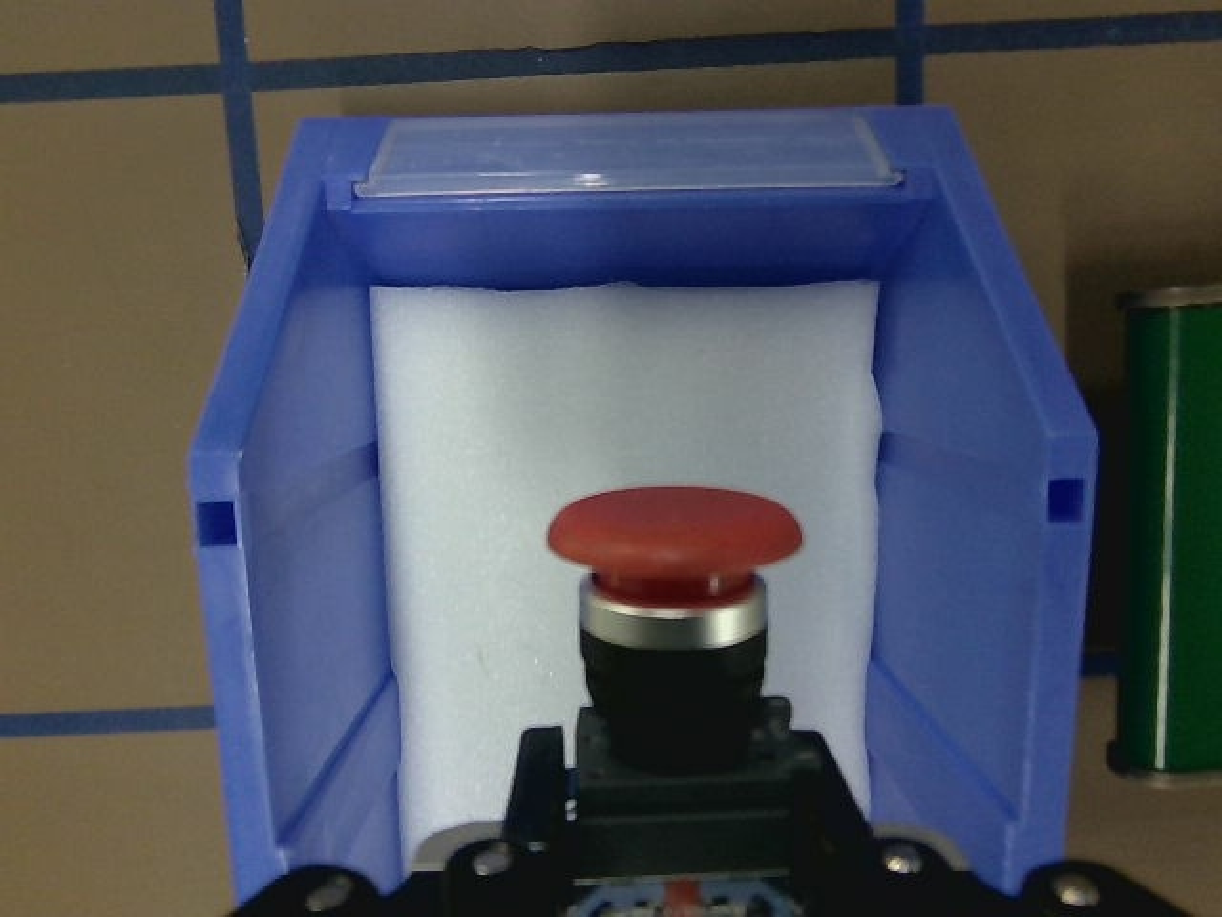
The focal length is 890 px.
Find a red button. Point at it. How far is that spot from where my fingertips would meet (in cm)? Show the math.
Where the fingertips would meet: pixel (684, 779), depth ≈ 16.0 cm
Red button: pixel (674, 537), depth ≈ 13.9 cm
Ahead = object depth − fingertip depth = 13.9 − 16.0 = -2.1 cm
Right of the fingertips ≈ -0.3 cm
Down from the fingertips ≈ -4.6 cm
Total distance = √(ahead² + right² + down²) = √((-2.1)² + (-0.3)² + (-4.6)²) = 5.1 cm
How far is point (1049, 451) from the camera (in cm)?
19.6
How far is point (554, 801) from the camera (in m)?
0.13
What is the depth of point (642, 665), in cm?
13.6
